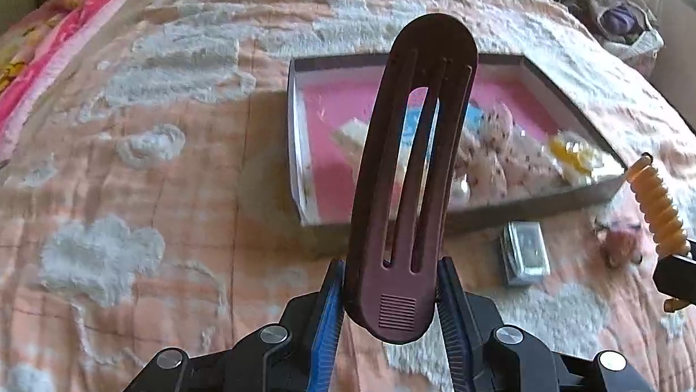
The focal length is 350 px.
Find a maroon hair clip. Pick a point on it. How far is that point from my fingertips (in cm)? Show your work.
Where the fingertips would meet: pixel (388, 276), depth ≈ 13.1 cm
Maroon hair clip: pixel (391, 273), depth ≈ 10.4 cm
Forward = object depth - fingertip depth = 10.4 - 13.1 = -2.7 cm
Right of the fingertips ≈ 0.1 cm
Down from the fingertips ≈ -0.8 cm
Distance = sqrt(forward^2 + right^2 + down^2) = sqrt((-2.7)^2 + 0.1^2 + (-0.8)^2) = 2.8 cm
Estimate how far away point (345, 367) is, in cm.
19.2
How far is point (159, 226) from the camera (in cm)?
23.7
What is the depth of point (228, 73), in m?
0.39
